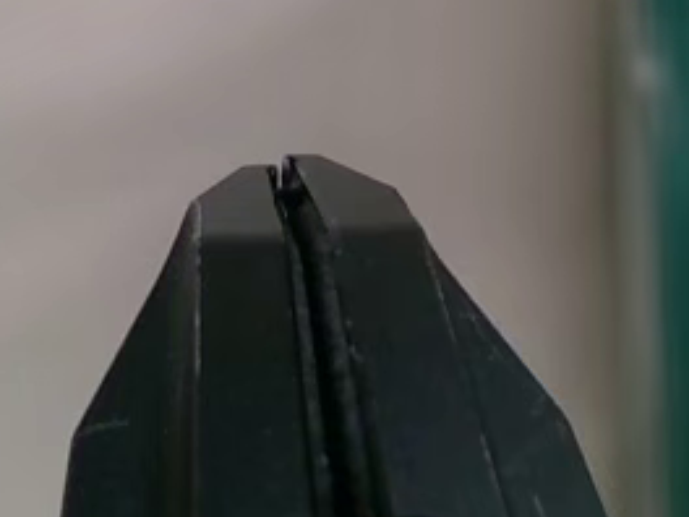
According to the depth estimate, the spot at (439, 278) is 2.9 inches from the camera.
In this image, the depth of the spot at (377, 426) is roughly 2.5 inches.
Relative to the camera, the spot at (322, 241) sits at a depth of 3.0 inches.
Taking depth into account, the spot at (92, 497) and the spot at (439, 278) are 1.1 inches apart.
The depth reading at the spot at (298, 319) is 2.8 inches.
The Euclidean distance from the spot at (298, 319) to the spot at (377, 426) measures 0.4 inches.
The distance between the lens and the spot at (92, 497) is 2.5 inches.
